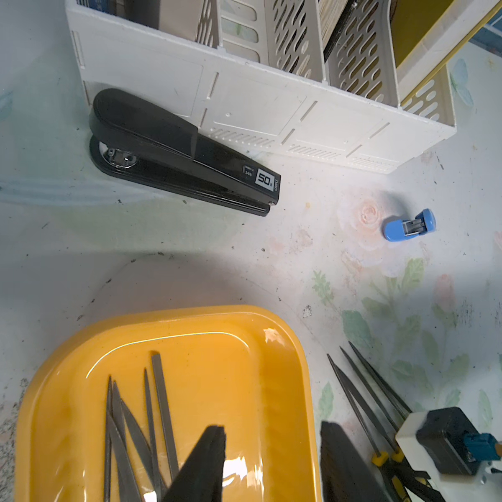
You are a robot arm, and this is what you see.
A grasp on the black stapler requires a jaw opening of about 58 millimeters.
Weighing the black stapler against the small blue staple remover for camera distance, the nearer is the black stapler.
